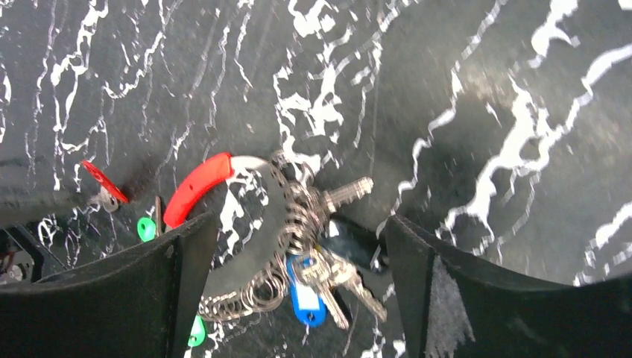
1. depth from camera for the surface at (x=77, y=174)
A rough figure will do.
303 millimetres
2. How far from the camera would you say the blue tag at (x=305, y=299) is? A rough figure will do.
211 millimetres
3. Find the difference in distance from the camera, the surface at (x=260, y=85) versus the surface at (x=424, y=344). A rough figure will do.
115 millimetres
